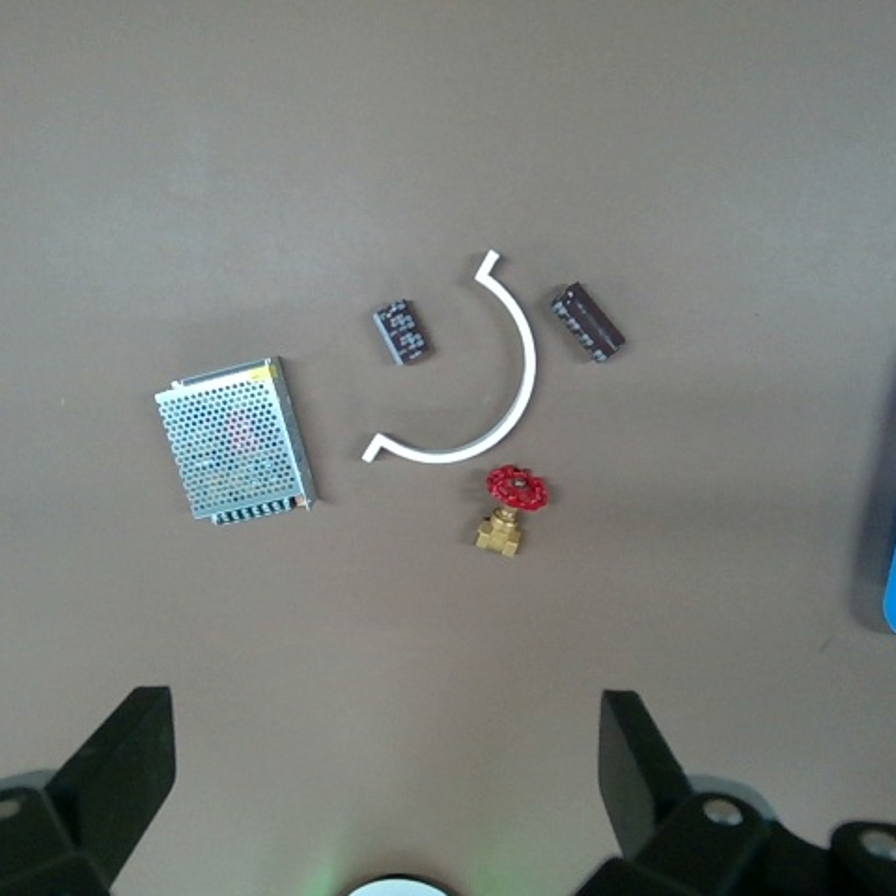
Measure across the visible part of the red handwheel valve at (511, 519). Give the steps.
Actual span ~ 7.6 cm
Edges: (505, 555), (521, 469)
Span in the image = sqrt((521 - 505)**2 + (555 - 469)**2) = 87 px
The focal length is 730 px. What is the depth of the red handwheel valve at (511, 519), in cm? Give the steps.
Depth = focal length * actual span / span in the image = 730 * 7.6 / 87 = 63.8 cm
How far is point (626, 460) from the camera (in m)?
0.61
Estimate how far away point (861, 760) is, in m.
0.66
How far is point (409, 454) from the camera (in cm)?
59.8
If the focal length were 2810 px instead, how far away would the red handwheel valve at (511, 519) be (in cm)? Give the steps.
Depth = focal length * actual span / span in the image = 2810 * 7.6 / 87 = 245.5 cm
